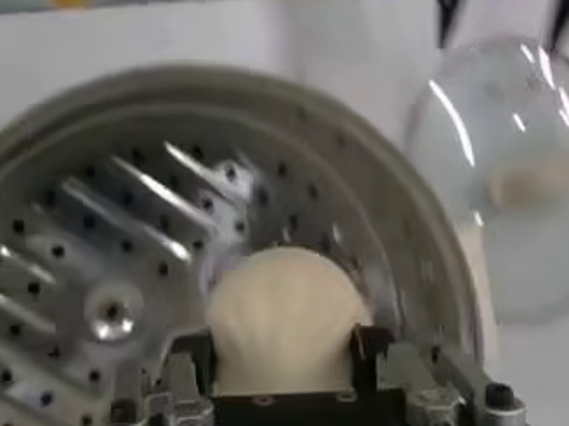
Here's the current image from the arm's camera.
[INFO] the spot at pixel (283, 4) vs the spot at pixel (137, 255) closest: the spot at pixel (137, 255)
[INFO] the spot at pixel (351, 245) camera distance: 359 millimeters
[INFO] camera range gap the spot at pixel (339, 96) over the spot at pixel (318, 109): 248 millimeters
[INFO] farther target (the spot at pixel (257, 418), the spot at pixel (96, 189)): the spot at pixel (96, 189)
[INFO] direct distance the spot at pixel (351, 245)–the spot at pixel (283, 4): 261 millimeters
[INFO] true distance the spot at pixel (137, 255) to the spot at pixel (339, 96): 286 millimeters
